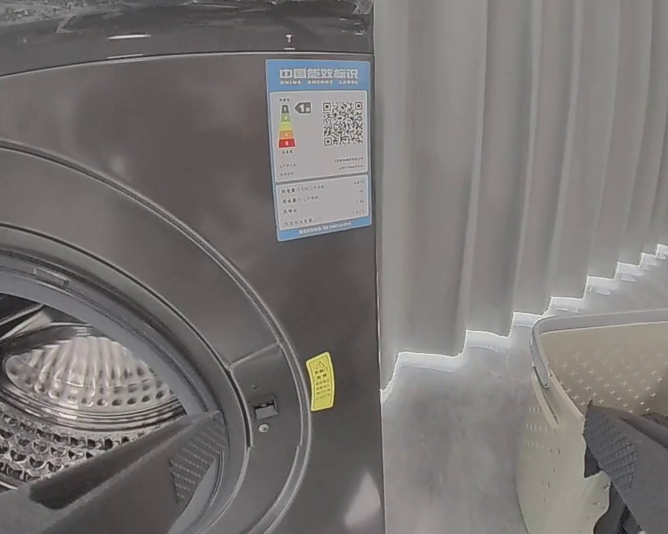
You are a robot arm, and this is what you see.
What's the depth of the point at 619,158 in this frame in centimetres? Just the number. 107.7
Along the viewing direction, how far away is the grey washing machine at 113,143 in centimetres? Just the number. 19.0
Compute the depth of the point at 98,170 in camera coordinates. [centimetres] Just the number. 19.4
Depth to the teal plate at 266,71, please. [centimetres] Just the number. Not in frame.
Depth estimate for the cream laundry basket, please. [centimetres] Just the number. 57.1
